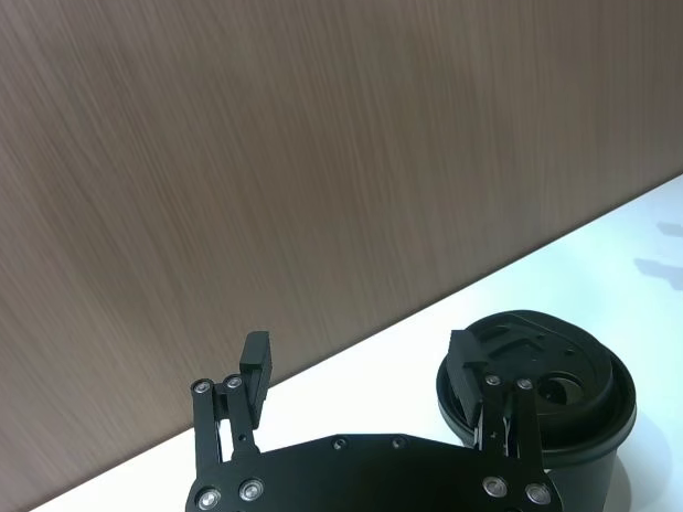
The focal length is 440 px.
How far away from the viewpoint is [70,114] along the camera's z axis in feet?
0.920

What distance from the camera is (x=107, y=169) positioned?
29.8 centimetres

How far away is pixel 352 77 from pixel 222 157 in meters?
0.123

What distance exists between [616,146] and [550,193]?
110mm

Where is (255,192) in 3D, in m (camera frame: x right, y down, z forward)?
(-0.068, -0.050, 0.347)

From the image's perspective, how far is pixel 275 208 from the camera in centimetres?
35.8

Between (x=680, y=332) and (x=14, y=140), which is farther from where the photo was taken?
(x=680, y=332)

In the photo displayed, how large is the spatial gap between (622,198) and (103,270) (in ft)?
1.912

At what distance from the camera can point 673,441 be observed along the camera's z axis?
0.259 metres

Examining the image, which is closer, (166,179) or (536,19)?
(166,179)

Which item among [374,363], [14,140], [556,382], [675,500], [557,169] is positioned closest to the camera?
[556,382]

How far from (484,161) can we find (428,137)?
74mm

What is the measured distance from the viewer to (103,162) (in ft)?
0.972

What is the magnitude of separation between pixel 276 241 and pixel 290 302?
0.197 ft

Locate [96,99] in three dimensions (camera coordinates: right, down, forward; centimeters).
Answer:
(-16.1, -10.3, 28.4)

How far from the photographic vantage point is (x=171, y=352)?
14.06 inches

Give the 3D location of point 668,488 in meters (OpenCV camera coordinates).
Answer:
(0.181, 0.129, 0.237)

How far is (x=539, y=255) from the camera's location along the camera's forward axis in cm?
48.7

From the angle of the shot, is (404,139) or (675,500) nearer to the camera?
(675,500)

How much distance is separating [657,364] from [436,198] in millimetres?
223

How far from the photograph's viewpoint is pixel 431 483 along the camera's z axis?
0.104 metres

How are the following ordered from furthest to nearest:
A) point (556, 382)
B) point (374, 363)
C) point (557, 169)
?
point (557, 169) > point (374, 363) > point (556, 382)

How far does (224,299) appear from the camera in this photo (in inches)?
14.30
